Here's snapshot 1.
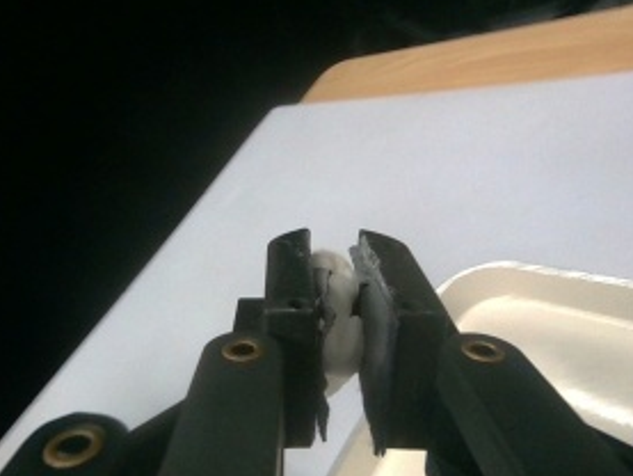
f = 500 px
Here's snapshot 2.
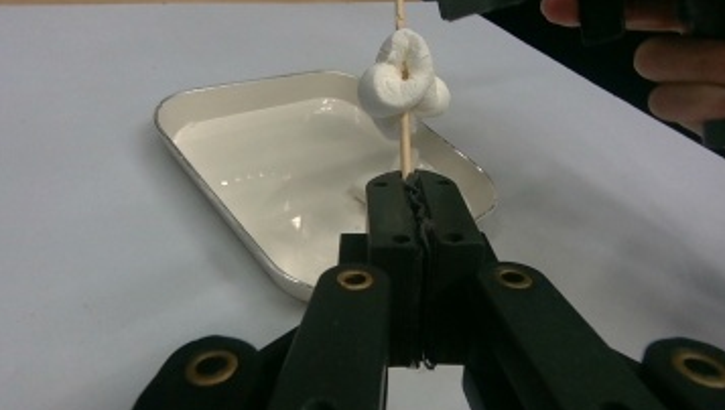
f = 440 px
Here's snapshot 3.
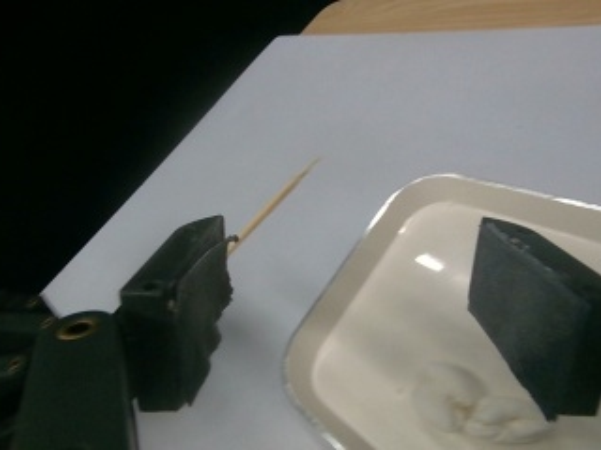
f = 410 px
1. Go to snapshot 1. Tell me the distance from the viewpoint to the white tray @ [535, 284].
about 225 millimetres
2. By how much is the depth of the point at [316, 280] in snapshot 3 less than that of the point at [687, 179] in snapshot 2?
129 millimetres
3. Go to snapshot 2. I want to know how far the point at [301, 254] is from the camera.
about 202 millimetres
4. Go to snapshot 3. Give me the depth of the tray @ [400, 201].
about 241 millimetres
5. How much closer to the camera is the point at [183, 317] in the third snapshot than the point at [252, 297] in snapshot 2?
110 millimetres
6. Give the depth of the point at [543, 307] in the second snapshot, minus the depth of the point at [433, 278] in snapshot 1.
-206 millimetres
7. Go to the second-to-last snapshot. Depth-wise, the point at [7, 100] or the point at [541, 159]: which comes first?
the point at [7, 100]
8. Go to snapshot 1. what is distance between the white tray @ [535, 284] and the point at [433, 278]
about 59 millimetres
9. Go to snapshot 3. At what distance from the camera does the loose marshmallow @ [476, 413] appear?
about 171 millimetres
